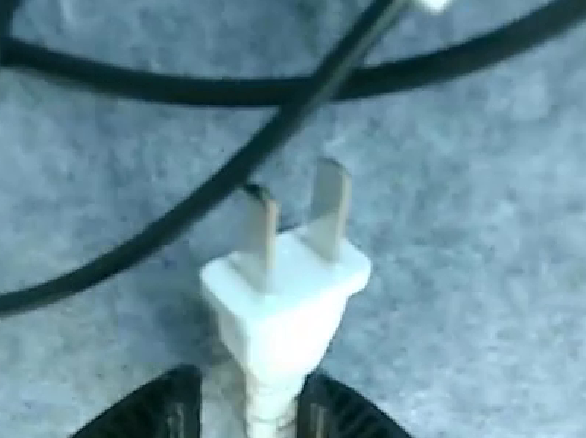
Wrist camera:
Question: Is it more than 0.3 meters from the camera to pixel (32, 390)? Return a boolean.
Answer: false

